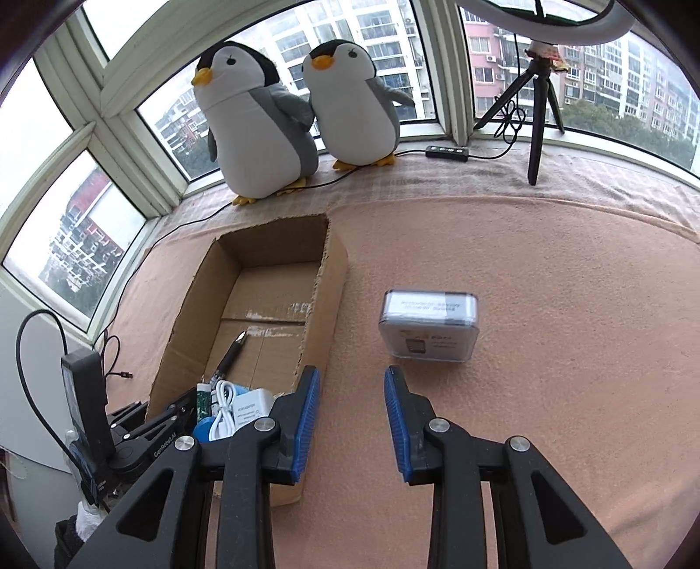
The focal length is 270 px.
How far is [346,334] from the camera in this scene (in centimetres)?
25.9

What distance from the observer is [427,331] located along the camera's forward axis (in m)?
0.178

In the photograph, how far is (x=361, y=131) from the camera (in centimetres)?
33.8

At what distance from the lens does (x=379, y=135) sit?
1.127ft

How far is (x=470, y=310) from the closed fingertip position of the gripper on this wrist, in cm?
9.1

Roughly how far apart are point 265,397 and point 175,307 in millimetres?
274

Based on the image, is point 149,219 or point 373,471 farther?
point 149,219

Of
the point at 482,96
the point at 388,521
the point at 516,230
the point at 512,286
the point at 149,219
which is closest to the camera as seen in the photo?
the point at 388,521

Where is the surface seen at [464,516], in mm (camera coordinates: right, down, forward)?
(25, 48, 42)

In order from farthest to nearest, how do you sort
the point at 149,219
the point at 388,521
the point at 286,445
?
1. the point at 149,219
2. the point at 388,521
3. the point at 286,445

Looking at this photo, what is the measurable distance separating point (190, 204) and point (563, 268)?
2.470 ft

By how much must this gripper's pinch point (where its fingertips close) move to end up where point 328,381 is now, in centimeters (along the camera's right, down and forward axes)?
(-2.2, 3.5, 11.1)

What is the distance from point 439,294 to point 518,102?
359mm

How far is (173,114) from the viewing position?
0.415m

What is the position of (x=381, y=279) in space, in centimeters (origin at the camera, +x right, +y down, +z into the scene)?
(3.1, -2.5, 28.0)

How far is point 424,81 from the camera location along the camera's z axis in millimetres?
340

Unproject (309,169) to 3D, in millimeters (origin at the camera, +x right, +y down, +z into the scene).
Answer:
(-70, -223, 408)

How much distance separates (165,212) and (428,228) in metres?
0.688

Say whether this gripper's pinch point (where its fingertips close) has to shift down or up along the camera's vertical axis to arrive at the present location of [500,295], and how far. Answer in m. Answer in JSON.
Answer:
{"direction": "up", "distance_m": 0.044}

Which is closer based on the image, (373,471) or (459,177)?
(373,471)

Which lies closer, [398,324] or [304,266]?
[398,324]

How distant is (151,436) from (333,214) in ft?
1.111

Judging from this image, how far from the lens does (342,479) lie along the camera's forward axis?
0.191m

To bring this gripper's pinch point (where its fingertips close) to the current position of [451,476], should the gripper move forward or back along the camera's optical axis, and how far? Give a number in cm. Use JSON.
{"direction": "back", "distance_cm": 7.4}

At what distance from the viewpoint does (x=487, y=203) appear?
0.962ft

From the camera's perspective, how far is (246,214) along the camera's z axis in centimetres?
43.5

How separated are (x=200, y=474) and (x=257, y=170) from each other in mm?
436
